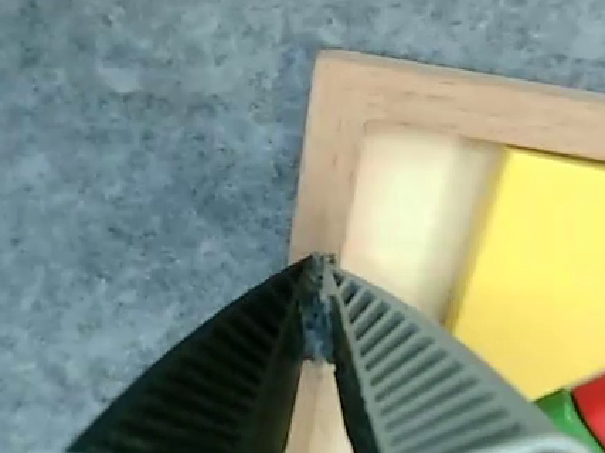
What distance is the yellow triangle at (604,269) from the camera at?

Approximately 0.116 meters

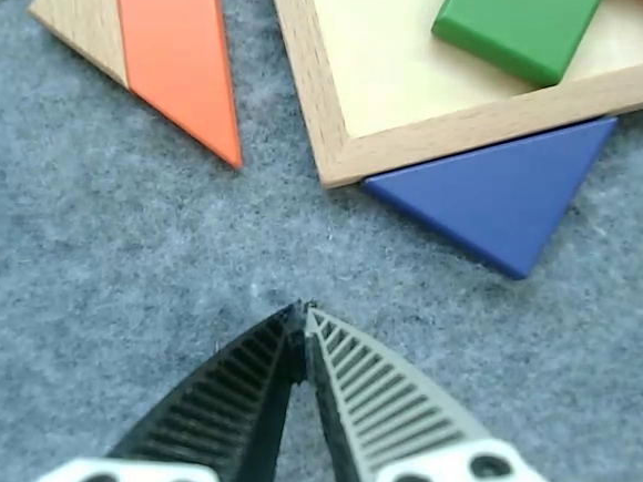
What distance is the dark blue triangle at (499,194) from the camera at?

Approximately 0.123 meters

